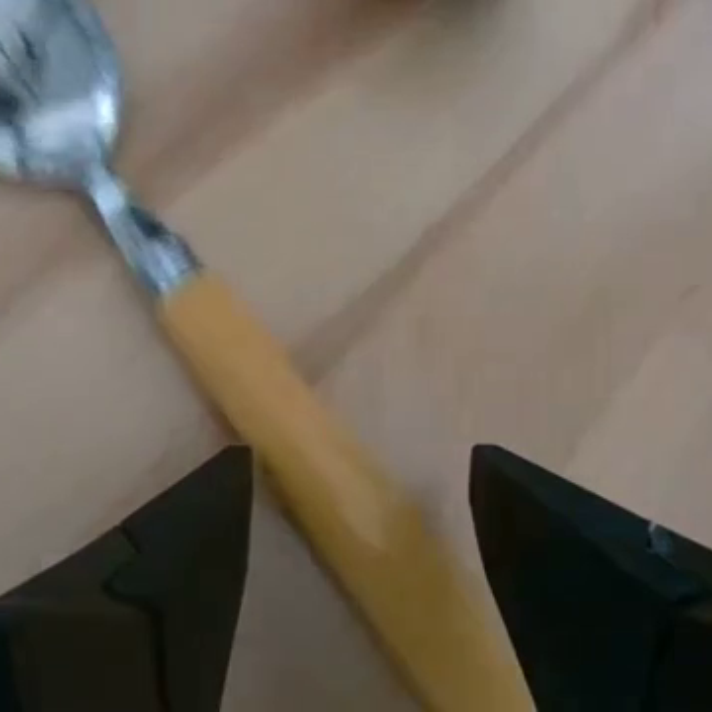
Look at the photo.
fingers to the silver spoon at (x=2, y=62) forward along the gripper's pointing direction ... 42 millimetres.
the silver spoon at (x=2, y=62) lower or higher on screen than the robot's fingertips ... Higher.
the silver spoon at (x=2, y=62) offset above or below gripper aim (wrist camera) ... 66 millimetres up.
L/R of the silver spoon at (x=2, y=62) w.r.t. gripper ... Left.
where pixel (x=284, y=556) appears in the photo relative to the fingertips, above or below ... Below.
